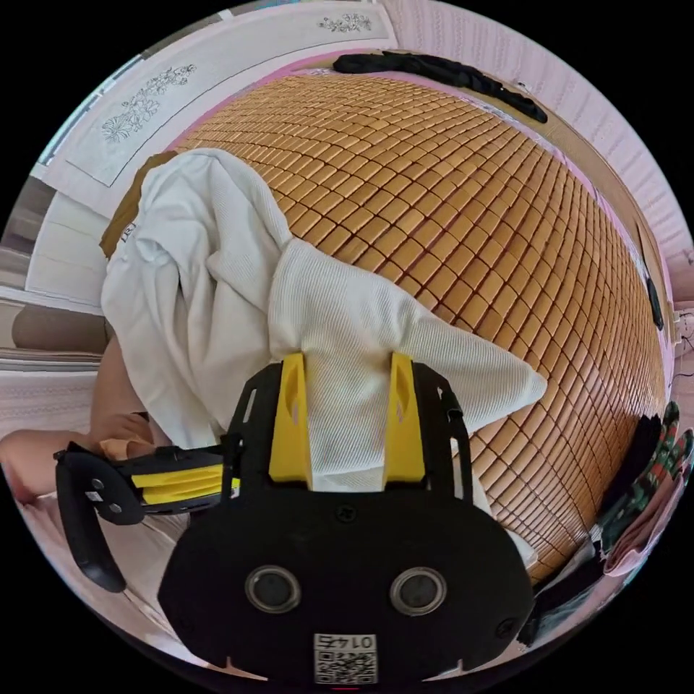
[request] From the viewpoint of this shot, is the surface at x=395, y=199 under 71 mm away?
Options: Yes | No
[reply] No
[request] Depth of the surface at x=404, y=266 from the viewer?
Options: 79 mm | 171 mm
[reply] 171 mm
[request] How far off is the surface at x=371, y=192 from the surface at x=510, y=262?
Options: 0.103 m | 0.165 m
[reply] 0.165 m
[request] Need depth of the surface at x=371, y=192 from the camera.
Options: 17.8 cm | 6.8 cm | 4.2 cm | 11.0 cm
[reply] 17.8 cm
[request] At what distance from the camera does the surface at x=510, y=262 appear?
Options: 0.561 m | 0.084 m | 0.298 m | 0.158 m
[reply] 0.158 m
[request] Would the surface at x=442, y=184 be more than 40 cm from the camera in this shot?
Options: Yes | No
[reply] No
